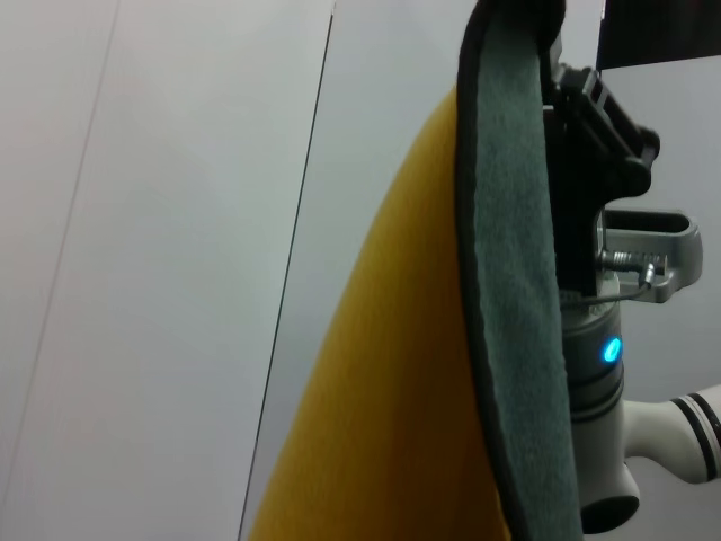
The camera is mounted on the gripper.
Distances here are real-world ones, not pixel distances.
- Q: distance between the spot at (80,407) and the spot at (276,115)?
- ~48.6 centimetres
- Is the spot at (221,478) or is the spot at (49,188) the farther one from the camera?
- The spot at (221,478)
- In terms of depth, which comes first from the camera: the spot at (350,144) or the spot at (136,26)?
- The spot at (136,26)
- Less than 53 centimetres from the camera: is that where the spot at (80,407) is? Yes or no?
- No
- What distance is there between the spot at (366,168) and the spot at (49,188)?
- ~51.1 centimetres
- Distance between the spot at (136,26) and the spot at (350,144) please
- ~40.7 centimetres
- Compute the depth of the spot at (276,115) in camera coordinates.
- ~96.6 centimetres
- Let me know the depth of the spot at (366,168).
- ~102.8 centimetres
